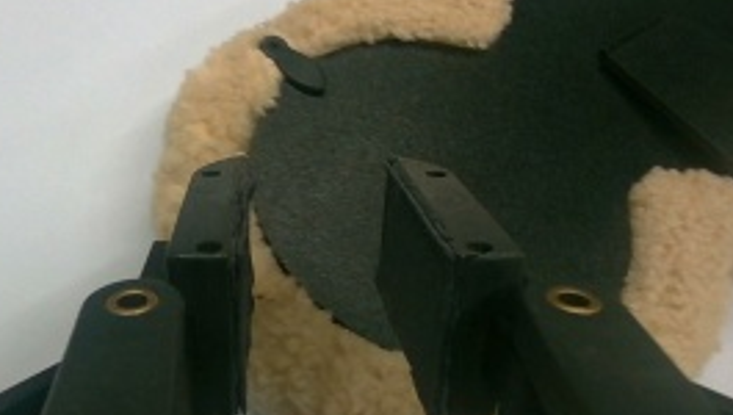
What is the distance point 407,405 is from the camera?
114mm

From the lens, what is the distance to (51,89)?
0.547 ft

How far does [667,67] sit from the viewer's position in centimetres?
18.3

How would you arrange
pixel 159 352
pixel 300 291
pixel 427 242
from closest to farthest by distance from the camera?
pixel 159 352
pixel 427 242
pixel 300 291

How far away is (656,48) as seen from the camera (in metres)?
0.187

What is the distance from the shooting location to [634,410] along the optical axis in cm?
6.1

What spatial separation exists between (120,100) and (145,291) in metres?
0.115

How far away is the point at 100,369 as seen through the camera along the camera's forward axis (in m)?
0.060

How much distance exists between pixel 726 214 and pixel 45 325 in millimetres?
162

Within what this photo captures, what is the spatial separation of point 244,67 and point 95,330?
0.317ft

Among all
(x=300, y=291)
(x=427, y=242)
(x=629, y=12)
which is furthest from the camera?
(x=629, y=12)

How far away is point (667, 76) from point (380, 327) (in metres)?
0.116

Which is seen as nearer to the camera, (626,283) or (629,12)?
(626,283)

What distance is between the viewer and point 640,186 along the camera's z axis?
0.158 m

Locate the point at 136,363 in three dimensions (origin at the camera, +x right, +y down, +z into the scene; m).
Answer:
(-0.025, 0.017, 0.061)

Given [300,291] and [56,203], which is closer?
[300,291]

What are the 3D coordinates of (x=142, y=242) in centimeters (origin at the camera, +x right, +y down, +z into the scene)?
(-5.8, 0.9, 14.7)

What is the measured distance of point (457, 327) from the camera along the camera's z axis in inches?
3.24

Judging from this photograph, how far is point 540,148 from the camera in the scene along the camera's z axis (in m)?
0.159

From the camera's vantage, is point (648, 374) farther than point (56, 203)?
No

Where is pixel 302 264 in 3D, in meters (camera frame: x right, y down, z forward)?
(-0.014, 0.012, 0.126)

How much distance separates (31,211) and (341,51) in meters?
0.091

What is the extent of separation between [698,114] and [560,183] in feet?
0.159
